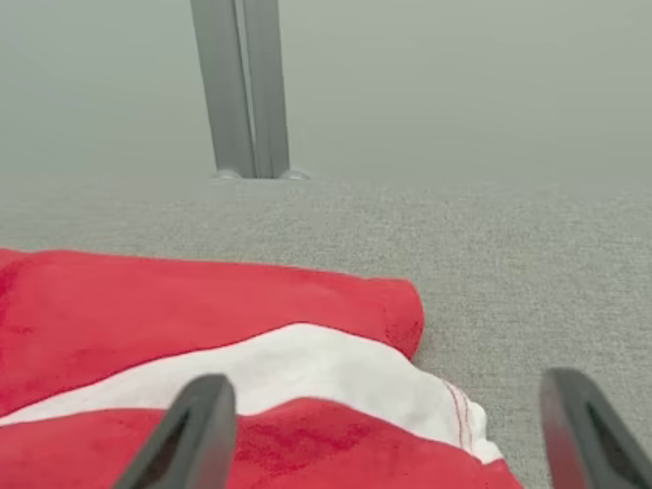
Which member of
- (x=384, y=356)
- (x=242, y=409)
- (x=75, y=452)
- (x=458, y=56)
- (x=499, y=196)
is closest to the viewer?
(x=75, y=452)

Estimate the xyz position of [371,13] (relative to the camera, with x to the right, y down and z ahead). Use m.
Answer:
(0.041, -0.200, 0.692)

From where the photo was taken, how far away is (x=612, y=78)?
0.690 meters

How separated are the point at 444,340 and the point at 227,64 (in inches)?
19.45

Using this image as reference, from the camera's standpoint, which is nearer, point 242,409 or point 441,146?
point 242,409

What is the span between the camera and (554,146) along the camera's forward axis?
0.727 m

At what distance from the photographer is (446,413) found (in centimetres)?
22.9

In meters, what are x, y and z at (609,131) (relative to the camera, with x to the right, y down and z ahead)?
(0.262, -0.104, 0.712)

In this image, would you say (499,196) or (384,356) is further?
(499,196)

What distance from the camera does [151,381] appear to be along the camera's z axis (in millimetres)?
208

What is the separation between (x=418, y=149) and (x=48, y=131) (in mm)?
366

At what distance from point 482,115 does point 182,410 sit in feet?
2.169

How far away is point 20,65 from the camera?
757mm

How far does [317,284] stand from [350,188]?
0.171 meters

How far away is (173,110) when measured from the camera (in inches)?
29.91

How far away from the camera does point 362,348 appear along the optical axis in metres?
0.225

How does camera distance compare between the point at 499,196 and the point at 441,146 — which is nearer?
the point at 499,196

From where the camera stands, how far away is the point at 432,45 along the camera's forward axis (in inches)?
27.47

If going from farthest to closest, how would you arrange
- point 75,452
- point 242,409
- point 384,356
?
point 384,356, point 242,409, point 75,452

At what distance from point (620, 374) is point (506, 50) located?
0.465 m

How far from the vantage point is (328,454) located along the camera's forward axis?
205 mm

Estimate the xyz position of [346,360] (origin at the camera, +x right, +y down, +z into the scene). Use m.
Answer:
(0.006, 0.034, 0.220)

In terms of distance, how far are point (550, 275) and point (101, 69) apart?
539mm
